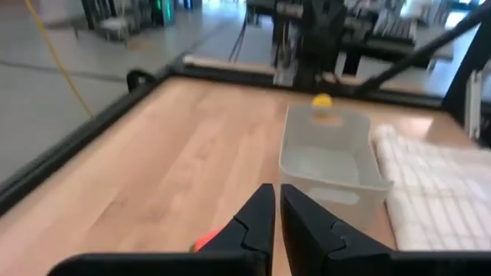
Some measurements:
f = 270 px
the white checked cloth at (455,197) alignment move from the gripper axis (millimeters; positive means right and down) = (+274, +137)
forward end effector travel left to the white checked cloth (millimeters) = 242
